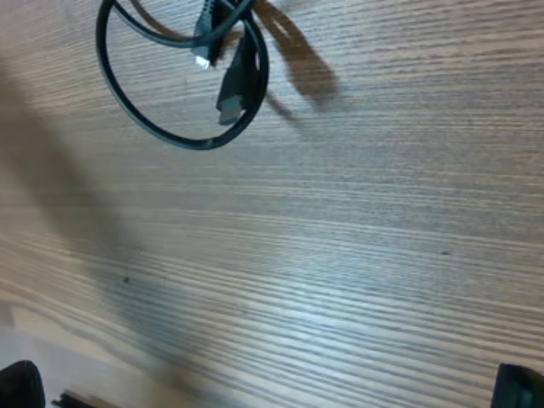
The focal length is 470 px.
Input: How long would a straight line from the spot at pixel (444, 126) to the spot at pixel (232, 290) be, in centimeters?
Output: 19.7 centimeters
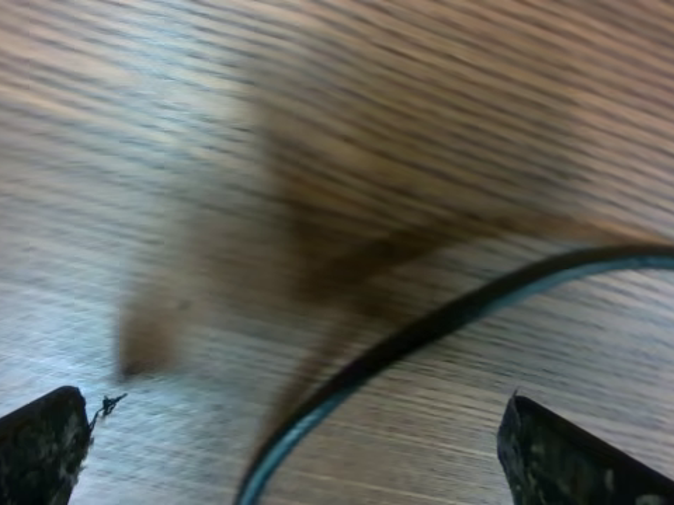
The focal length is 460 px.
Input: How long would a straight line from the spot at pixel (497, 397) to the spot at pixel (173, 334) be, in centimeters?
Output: 8.3 centimeters
